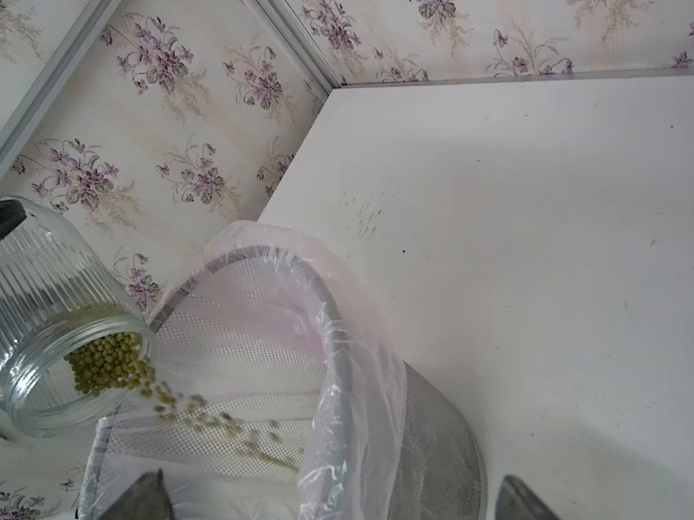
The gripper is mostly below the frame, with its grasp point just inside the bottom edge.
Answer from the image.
How far sideways must you move the gripper to be aligned with the ribbed jar at 35,311, in millimeters? Positive means right. -156
Is the lined bin at 431,473 leftward or rightward of the gripper? right
If the gripper moves 300mm in the direction it points, is it still short of the ribbed jar at 35,311, or not? no
How much more forward travel do the fingers need to be level with the lined bin at 431,473, in millimeters? 145
